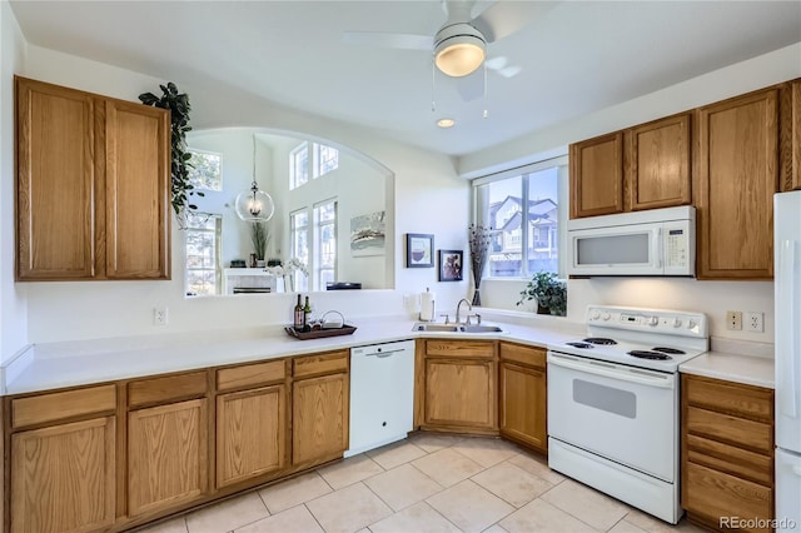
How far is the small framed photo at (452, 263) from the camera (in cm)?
405.1
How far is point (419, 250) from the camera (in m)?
3.795
